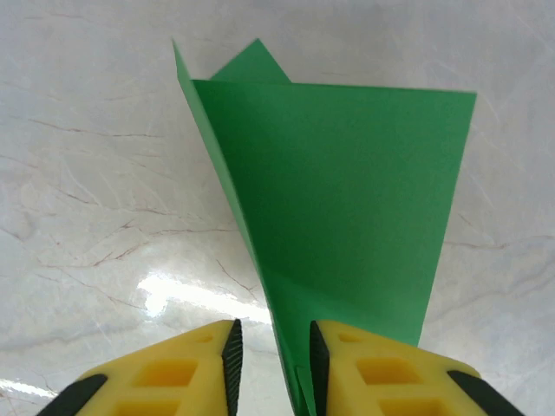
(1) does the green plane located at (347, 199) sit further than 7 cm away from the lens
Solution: yes
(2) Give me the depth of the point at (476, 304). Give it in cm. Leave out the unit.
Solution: 12.9
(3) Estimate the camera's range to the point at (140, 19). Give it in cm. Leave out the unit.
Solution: 10.6
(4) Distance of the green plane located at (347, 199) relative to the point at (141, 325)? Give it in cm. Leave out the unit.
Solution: 9.0
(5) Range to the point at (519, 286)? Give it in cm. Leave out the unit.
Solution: 12.8
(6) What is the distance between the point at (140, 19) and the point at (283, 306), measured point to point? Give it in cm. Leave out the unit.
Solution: 10.7
